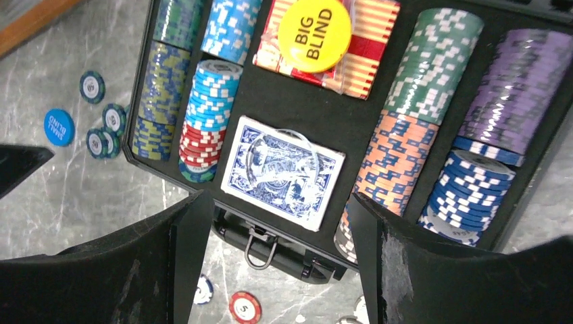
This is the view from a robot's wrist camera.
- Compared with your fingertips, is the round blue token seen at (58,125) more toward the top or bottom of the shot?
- The round blue token seen at (58,125) is closer to the top edge than the fingertips.
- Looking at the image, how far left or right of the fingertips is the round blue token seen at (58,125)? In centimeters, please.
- 30.4 cm left, more or less.
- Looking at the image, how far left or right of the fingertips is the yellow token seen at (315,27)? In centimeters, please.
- 2.1 cm right, more or less.
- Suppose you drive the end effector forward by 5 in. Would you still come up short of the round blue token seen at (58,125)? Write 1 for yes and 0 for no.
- 1
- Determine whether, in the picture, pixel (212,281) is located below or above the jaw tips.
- Pixel (212,281) appears below the jaw tips in the picture.
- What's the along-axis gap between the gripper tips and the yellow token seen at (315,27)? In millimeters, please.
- I'd say 109 mm.
